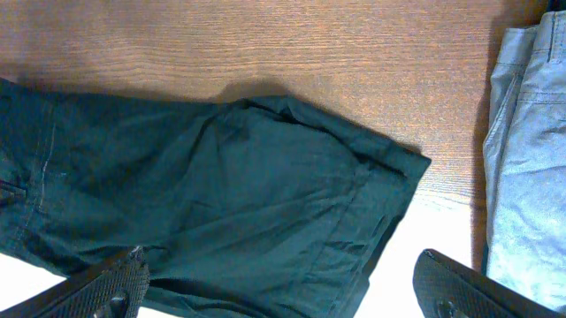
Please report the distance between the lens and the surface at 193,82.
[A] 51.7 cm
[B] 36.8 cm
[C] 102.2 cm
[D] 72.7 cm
B
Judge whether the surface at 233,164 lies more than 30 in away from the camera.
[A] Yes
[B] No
B
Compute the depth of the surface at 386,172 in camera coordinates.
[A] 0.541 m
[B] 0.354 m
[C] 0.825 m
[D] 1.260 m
B
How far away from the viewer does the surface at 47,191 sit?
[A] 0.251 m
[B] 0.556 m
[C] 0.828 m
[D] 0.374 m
D
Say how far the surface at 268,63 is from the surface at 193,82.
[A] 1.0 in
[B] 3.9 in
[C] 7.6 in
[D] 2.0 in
B
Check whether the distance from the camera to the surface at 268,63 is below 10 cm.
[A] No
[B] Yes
A
